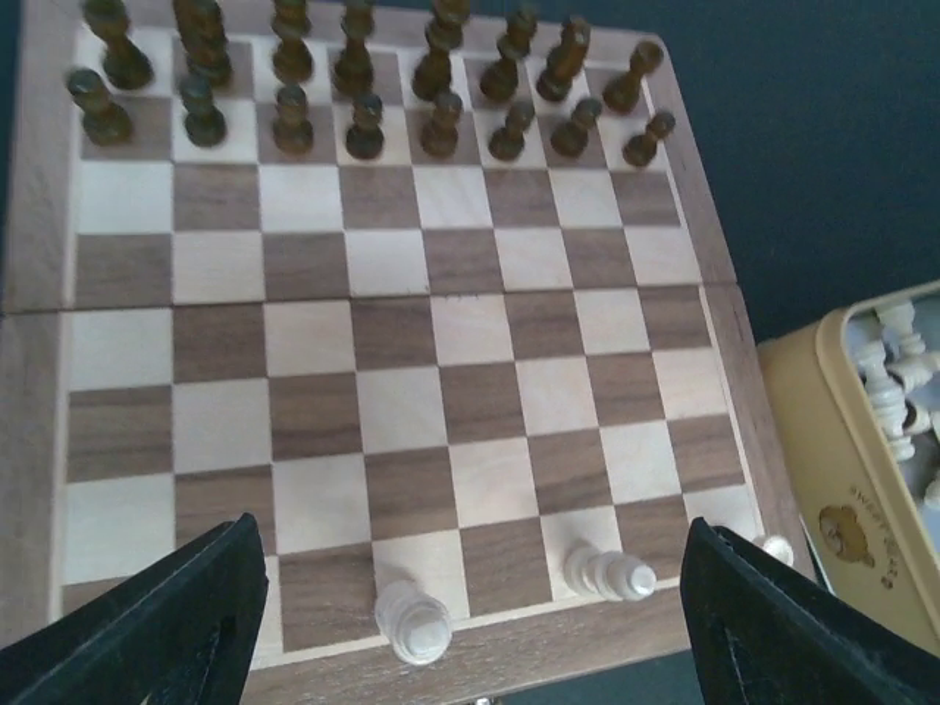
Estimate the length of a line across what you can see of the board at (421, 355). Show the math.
Actual span ~ 25.1 cm
Edge pixels: (64, 342), (723, 367)
Span in the image = sqrt((723 - 64)**2 + (367 - 342)**2) = 659 px
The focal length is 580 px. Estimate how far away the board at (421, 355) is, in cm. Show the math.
Depth = focal length * actual span / span in the image = 580 * 25.1 / 659 = 22.1 cm
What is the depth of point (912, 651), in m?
0.056
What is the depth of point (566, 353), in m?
0.232
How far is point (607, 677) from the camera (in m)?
0.224
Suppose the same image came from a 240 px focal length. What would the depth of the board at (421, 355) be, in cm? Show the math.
Depth = focal length * actual span / span in the image = 240 * 25.1 / 659 = 9.1 cm
